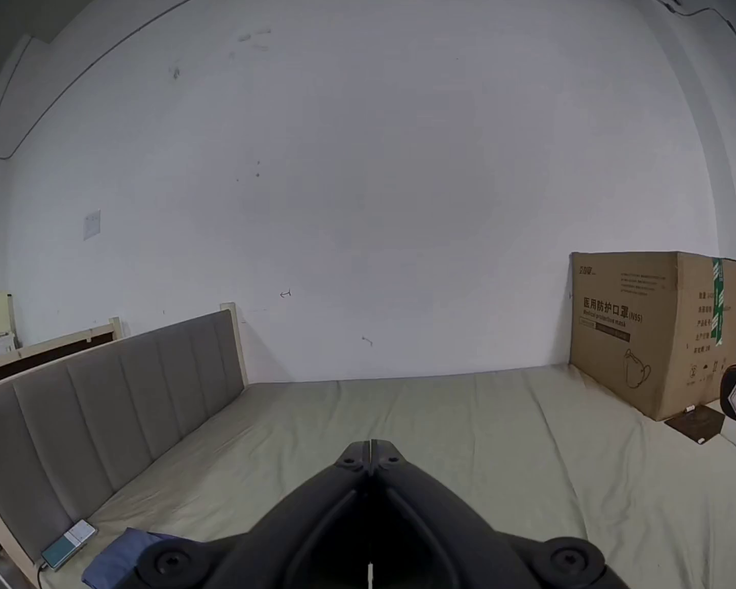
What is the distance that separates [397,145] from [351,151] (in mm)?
191

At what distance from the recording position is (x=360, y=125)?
1116 millimetres

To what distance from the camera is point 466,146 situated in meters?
1.082

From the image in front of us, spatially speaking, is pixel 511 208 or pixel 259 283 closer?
pixel 511 208

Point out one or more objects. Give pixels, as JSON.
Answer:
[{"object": "grey padded headboard", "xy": [100, 408]}]

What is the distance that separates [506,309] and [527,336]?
0.164 metres

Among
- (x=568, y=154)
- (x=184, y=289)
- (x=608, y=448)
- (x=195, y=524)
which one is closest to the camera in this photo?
(x=195, y=524)

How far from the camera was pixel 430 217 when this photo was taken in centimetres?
112.7

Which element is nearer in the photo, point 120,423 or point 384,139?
point 120,423

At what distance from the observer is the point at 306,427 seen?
79.7 cm

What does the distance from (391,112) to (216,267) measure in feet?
3.412

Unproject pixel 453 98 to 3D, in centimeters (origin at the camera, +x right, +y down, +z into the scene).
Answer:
(36.6, -86.7, 106.2)

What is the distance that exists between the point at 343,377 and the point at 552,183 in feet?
4.142

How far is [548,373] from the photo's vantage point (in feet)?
3.322

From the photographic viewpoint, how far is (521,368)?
1.104m

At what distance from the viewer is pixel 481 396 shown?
0.907m

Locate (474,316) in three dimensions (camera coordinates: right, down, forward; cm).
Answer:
(43.8, 8.6, 114.3)

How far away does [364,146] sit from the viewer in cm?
112.4
